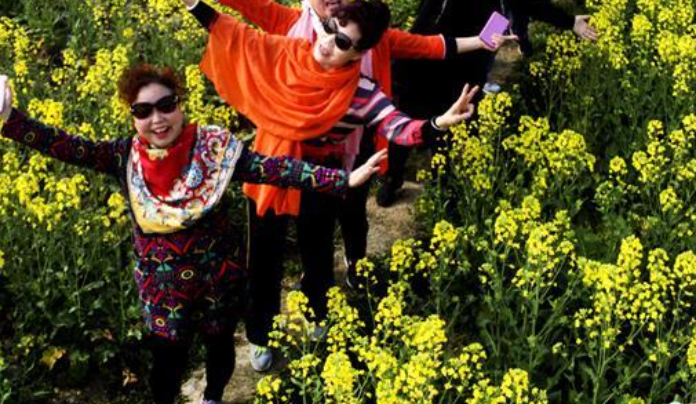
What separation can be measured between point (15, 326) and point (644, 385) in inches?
166

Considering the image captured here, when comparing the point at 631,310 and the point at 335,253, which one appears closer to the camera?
the point at 631,310

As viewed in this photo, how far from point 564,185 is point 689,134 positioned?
1.07 m

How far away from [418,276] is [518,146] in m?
1.25

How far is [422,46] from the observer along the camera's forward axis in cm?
651

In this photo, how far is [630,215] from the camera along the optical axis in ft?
25.1

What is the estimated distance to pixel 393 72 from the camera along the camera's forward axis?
8.07 metres

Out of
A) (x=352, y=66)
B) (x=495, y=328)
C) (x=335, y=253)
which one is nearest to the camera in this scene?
(x=352, y=66)

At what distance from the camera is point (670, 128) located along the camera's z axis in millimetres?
8713

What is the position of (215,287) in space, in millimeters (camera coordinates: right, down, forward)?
(-724, 467, 5512)

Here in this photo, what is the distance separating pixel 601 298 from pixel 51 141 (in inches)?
130

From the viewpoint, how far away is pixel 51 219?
6.85 meters

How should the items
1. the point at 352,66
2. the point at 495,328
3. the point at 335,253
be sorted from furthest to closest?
the point at 335,253 → the point at 495,328 → the point at 352,66

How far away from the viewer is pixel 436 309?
715 centimetres

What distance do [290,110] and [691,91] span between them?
443cm

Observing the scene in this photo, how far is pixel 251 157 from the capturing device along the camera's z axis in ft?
17.3

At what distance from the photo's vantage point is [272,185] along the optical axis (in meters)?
5.44

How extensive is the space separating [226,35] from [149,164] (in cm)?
102

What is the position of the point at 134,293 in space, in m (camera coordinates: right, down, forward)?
(-1.52, 0.65, 7.12)

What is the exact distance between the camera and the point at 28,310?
22.6 feet

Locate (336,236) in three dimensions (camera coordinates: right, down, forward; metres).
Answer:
(-0.09, 0.27, 8.16)

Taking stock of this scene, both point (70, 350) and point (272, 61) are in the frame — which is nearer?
point (272, 61)

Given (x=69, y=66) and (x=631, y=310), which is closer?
(x=631, y=310)
